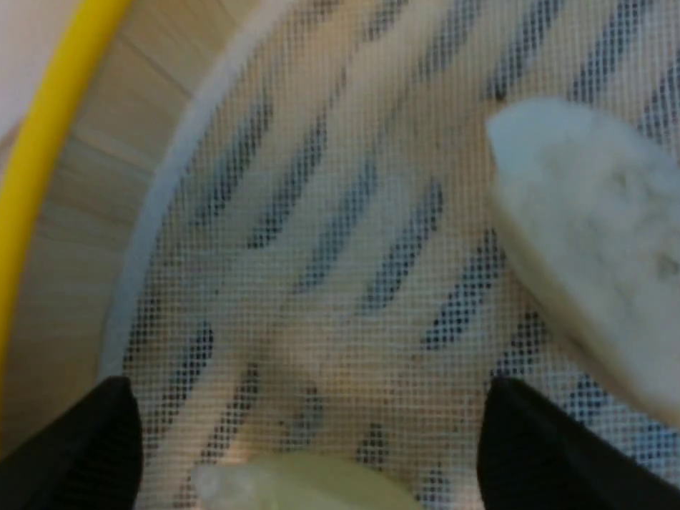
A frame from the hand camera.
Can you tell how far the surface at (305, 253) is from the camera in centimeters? 12.2 centimeters or so.
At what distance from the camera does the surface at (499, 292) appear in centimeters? Maybe 11.7 centimeters.
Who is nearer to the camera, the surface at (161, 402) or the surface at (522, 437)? That's the surface at (522, 437).
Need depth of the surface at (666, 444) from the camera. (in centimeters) Around 11.2 centimeters.
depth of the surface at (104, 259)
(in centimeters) Depth: 11.3 centimeters.
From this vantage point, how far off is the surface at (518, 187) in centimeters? About 11.3 centimeters.
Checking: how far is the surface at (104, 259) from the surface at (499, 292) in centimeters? I get 7.0 centimeters.
